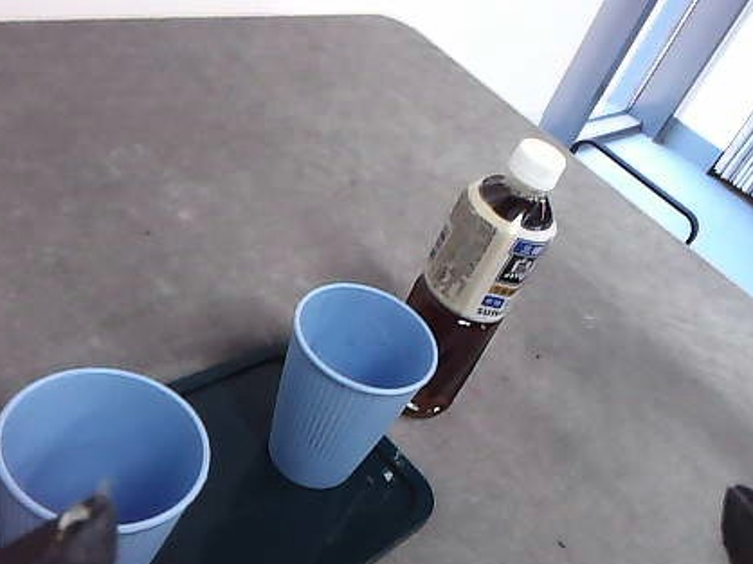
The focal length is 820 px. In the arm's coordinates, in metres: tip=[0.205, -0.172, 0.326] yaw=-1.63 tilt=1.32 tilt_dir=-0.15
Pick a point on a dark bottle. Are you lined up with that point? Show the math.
Dark bottle: at (481, 271)
Spot straight below the gripper: below the picture
Gap right in the picture: about 0.094 m
Gap up in the picture: about 0.349 m
Picture right, in the arm's axes = (cos(yaw), sin(yaw)) = (cos(-1.63), sin(-1.63)) = (-0.059, -0.998)
Picture up, in the arm's axes = (-sin(yaw), cos(yaw)) = (0.998, -0.059)
Move = gap right * picture right + gap up * picture up = 0.094 * (-0.059, -0.998) + 0.349 * (0.998, -0.059) = (0.343, -0.114) m
New position = tip + move = (0.205, -0.172) + (0.343, -0.114) = (0.548, -0.286) m
Distance to move = sqrt(0.343^2 + (-0.114)^2) = 0.361 m
Lined up (within 0.02 m)? 0.361 >= 0.02, so no
